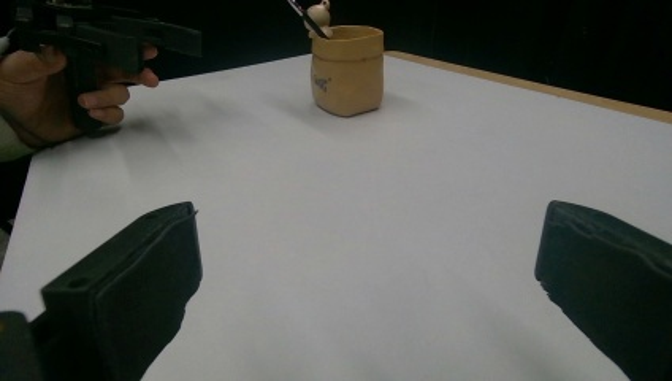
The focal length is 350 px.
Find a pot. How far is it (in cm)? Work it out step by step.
Location: (346, 70)
Edge pixels: (311, 71), (382, 71)
Apparent span = 382 - 311 = 71 px
True span ≈ 7.4 cm
Distance = focal length * true span / apparent span = 350 * 7.4 / 71 = 36.5 cm
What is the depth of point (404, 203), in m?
0.23
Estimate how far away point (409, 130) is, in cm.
33.1
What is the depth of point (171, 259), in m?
0.07
